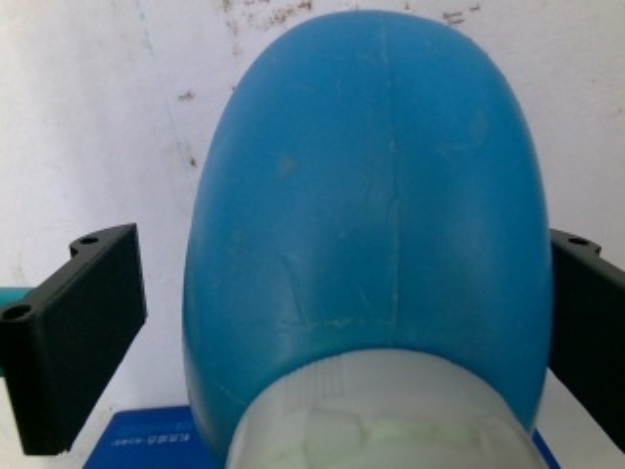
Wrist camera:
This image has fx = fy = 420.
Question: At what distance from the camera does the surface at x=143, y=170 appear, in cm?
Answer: It's roughly 21.2 cm from the lens.

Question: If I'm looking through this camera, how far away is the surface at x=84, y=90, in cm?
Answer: Looks like 19.7 cm.

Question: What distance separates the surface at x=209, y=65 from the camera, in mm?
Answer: I'd estimate 195 mm.

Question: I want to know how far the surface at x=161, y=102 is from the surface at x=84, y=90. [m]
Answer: 0.038 m

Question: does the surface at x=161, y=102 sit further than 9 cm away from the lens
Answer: Yes.

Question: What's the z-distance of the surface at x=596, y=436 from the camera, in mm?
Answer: Depth: 276 mm.

